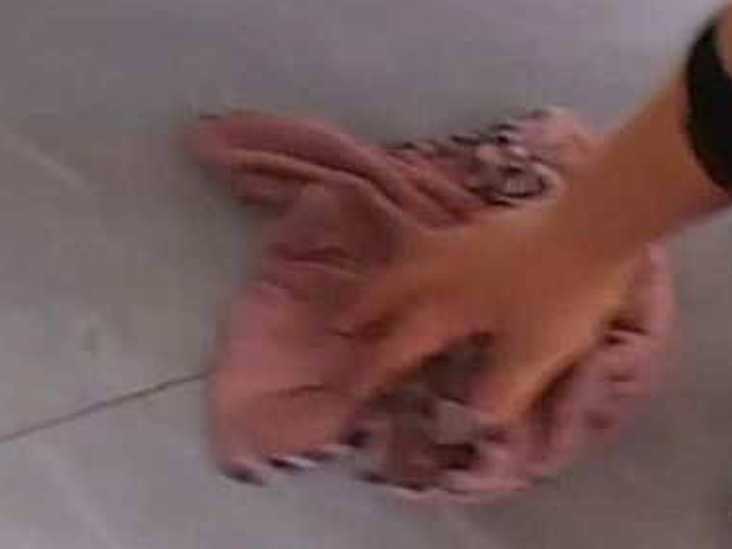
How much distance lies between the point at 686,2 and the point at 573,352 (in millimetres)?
315

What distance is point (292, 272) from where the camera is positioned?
0.597 m

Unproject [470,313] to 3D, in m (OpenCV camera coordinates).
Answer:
(0.047, 0.017, 0.530)

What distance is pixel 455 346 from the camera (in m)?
0.539

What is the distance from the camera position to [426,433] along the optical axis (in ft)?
1.712

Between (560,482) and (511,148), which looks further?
(511,148)

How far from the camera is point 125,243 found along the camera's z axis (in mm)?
629

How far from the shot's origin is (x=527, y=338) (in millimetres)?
519

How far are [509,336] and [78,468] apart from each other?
0.666 feet

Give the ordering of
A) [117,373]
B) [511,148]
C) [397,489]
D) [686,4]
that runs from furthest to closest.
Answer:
[686,4] → [511,148] → [117,373] → [397,489]

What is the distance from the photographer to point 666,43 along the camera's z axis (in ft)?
2.459

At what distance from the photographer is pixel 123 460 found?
545 millimetres

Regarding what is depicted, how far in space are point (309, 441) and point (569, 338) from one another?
0.131 meters

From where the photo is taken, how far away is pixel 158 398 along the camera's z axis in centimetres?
56.8

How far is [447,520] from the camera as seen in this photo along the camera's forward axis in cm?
52.4

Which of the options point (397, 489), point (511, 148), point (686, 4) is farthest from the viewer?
point (686, 4)

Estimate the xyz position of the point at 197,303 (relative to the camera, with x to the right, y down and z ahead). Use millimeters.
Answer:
(-86, 15, 609)

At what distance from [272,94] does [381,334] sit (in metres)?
0.275

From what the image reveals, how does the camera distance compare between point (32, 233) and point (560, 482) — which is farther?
point (32, 233)

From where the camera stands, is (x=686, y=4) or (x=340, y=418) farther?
(x=686, y=4)

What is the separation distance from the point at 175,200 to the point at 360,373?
151mm

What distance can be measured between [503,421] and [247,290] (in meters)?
0.147

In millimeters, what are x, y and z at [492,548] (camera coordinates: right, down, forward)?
(55, 119, 518)
